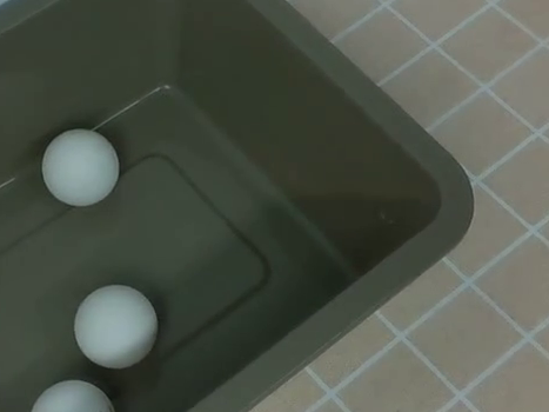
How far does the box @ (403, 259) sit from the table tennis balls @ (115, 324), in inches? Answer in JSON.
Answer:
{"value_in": 5.3}
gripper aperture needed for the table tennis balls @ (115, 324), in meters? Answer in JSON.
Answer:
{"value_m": 0.039}
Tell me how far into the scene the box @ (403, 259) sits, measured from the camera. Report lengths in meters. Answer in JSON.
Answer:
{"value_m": 0.447}
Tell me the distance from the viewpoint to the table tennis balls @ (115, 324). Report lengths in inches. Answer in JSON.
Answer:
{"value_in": 19.3}
